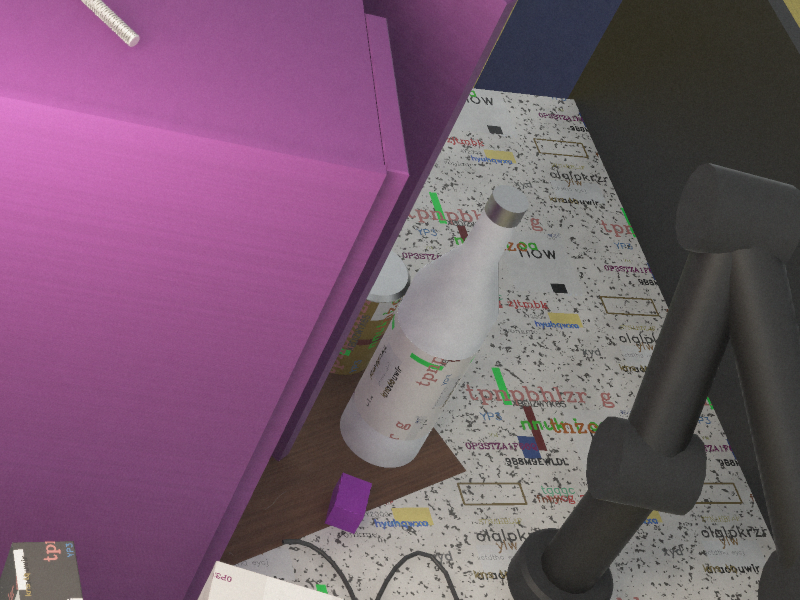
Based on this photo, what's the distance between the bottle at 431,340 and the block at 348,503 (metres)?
about 0.16 meters

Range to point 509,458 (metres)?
about 1.52 meters

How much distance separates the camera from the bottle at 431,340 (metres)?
about 1.35 meters

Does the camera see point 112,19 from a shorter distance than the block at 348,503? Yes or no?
yes

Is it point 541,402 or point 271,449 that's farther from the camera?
point 541,402

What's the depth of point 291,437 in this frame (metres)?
about 1.40 meters

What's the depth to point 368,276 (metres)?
about 1.26 meters

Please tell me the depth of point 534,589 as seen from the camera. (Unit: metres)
about 1.39 meters

